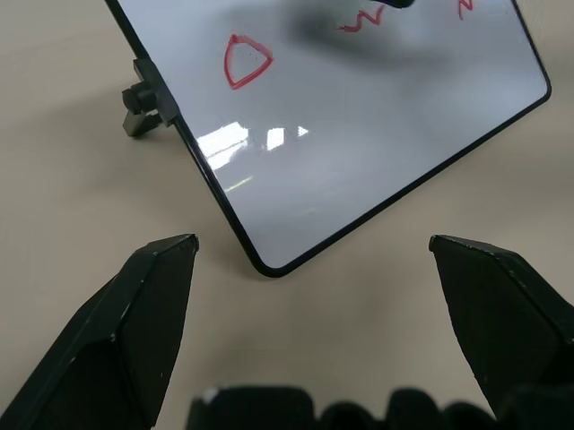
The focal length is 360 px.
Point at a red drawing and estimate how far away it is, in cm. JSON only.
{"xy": [236, 39], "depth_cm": 18.5}
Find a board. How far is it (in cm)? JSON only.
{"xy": [321, 107], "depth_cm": 20.0}
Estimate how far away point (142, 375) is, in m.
0.07
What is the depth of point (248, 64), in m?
0.19
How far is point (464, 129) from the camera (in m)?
0.24
